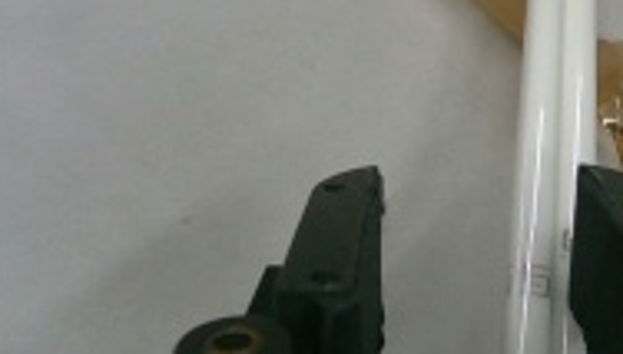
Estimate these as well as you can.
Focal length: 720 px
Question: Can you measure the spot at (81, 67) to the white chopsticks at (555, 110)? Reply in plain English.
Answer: I get 0.091 meters.

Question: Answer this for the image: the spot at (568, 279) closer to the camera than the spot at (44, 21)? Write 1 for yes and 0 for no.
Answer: 1

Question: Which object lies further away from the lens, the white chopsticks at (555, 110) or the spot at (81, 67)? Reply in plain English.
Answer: The spot at (81, 67) is the more distant one.

